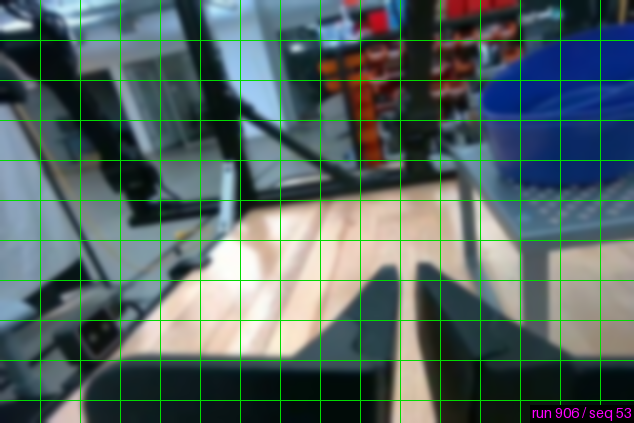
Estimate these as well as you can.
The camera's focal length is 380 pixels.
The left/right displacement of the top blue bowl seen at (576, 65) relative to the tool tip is 6.0 inches right.
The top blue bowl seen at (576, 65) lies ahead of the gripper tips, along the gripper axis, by 8.5 inches.
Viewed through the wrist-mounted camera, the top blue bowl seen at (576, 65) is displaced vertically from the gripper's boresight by 2.4 inches up.
